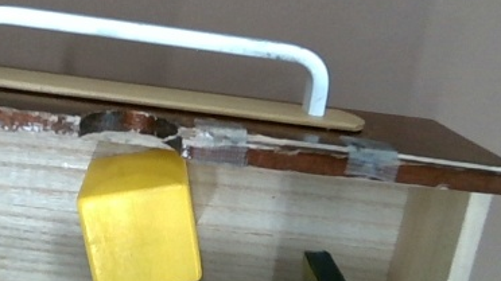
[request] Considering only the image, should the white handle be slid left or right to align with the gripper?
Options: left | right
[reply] right
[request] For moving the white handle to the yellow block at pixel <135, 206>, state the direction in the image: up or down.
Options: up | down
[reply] down
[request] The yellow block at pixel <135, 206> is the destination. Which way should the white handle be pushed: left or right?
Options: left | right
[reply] right
